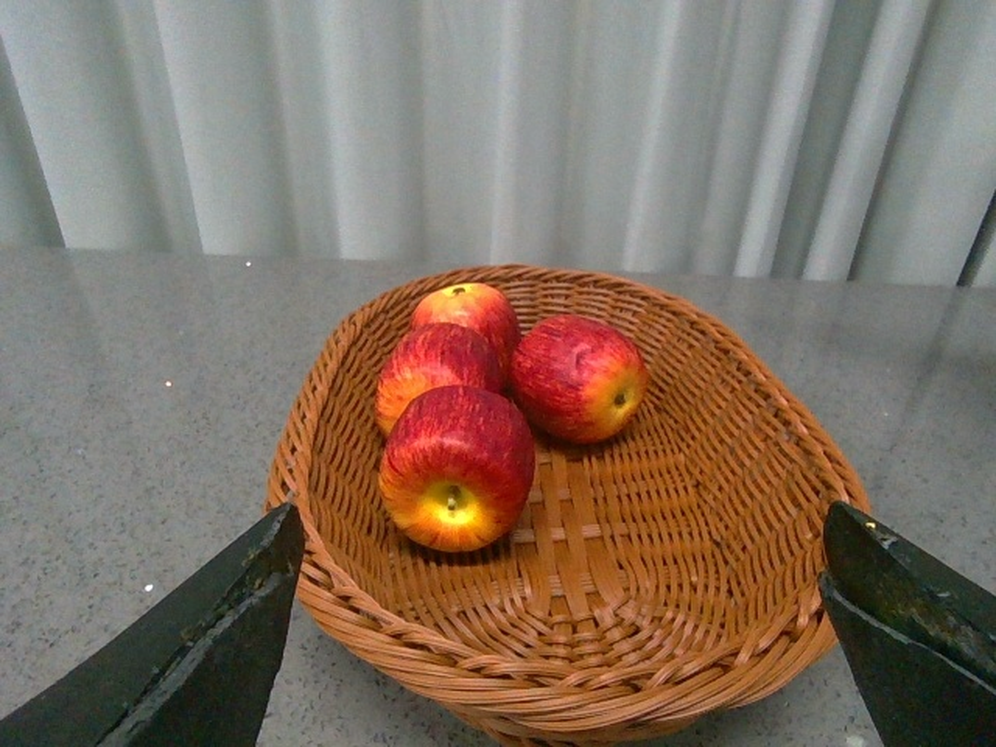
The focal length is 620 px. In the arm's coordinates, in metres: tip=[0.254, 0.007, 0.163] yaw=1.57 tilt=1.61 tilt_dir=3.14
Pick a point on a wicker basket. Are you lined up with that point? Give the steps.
Wicker basket: at (699, 624)
Spot straight below the gripper: below the image
Offset right in the image ≈ 0.076 m
Offset up in the image ≈ 0.093 m
Image right, in the arm's axes = (cos(yaw), sin(yaw)) = (cos(1.57), sin(1.57)) = (0.001, 1.000)
Image up, in the arm's axes = (-sin(yaw), cos(yaw)) = (-1.000, 0.001)
Move = offset right × image right + offset up × image up = 0.076 × (0.001, 1.000) + 0.093 × (-1.000, 0.001) = (-0.093, 0.076) m
New position = tip + move = (0.254, 0.007) + (-0.093, 0.076) = (0.161, 0.083) m
Length of the move = √((-0.093)² + 0.076²) = 0.120 m
Lined up (within 0.02 m)? 0.120 ≥ 0.02, so no
